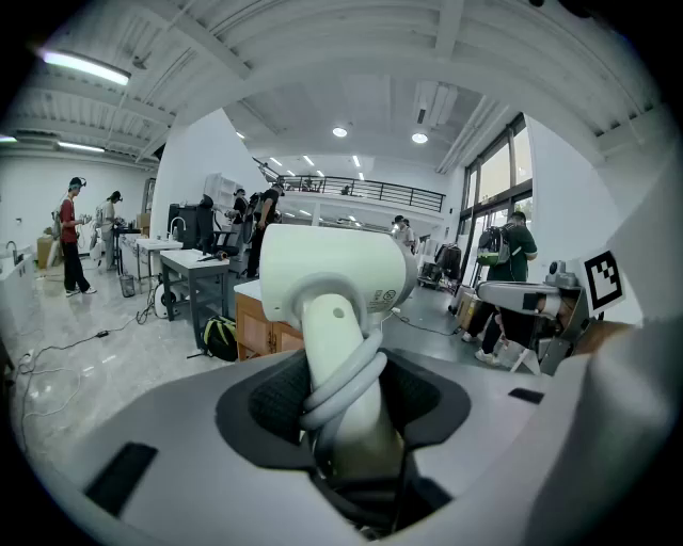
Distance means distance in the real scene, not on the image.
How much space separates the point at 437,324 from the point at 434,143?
638.2 cm

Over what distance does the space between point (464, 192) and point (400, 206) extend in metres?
2.39

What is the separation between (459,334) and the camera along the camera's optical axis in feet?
5.78

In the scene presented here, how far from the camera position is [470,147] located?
10.637 feet

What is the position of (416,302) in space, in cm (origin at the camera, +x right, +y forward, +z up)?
(139.4, 281.9, -56.5)

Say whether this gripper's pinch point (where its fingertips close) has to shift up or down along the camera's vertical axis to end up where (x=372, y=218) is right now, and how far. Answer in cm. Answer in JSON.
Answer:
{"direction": "up", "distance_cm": 240.1}

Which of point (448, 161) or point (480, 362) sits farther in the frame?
point (448, 161)

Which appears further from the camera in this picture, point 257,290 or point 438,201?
point 438,201

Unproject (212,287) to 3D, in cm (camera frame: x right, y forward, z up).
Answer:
(-133.4, 140.6, -15.9)

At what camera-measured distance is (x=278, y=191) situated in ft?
7.24

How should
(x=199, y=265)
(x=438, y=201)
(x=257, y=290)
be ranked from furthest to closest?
(x=438, y=201), (x=199, y=265), (x=257, y=290)

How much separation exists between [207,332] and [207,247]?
1311 millimetres

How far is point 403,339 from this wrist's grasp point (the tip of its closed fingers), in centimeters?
166.2

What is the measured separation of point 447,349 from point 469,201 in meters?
5.35

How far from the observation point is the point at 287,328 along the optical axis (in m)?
0.77

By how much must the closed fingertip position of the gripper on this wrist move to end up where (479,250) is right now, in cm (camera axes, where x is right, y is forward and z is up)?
(140.0, 123.6, 27.9)

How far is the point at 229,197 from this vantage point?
3.22m

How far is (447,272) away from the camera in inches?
162.96

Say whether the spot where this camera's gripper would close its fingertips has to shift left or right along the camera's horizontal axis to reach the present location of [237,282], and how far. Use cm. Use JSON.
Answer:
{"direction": "left", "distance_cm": 148.8}

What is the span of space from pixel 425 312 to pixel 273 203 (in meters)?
2.85

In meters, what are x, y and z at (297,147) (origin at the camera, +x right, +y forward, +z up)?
(-2.113, 6.381, 5.912)

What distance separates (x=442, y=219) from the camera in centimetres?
549.3

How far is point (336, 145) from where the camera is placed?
593.2cm

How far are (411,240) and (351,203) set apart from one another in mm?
3919

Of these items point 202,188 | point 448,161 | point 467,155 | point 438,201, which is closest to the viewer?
point 202,188

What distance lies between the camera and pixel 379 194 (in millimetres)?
6215
